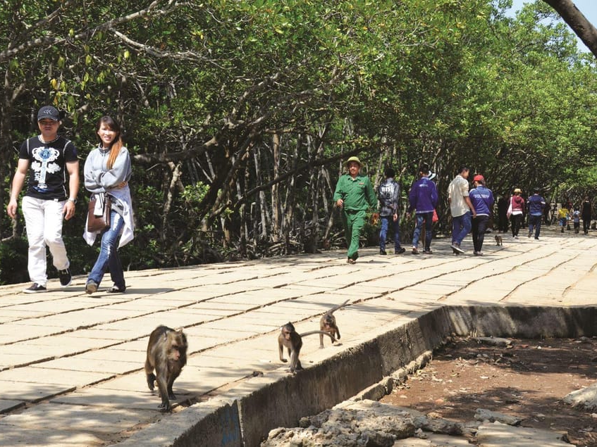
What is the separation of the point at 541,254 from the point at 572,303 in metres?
10.1

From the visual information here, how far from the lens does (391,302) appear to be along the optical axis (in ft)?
29.4

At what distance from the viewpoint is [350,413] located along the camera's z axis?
493 cm

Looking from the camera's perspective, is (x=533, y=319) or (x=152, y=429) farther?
(x=533, y=319)

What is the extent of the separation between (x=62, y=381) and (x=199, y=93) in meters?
10.7

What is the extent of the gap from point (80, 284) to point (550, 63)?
124 feet

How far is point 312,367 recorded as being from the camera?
5285 millimetres

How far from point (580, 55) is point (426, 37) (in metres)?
39.2

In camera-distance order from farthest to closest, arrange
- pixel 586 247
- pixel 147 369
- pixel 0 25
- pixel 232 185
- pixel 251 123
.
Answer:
pixel 586 247, pixel 232 185, pixel 251 123, pixel 0 25, pixel 147 369

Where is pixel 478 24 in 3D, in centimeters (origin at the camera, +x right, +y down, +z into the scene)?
(415, -457, 1955)

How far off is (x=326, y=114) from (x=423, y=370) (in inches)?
401

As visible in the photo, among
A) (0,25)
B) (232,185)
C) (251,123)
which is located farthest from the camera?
(232,185)

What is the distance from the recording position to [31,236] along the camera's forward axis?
888 centimetres

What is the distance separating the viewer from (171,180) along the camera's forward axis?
54.2ft

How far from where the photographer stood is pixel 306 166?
17515 millimetres

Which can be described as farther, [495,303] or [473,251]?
[473,251]

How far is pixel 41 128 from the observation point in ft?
29.0

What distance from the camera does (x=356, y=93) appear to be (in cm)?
1501

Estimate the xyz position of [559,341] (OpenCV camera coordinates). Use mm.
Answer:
(2743, 1245, 8939)

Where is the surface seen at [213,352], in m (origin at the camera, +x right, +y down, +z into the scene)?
(-0.58, 0.88, 5.79)

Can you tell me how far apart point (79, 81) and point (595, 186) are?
57929mm

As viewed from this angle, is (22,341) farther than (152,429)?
Yes

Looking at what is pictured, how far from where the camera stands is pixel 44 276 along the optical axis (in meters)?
9.17
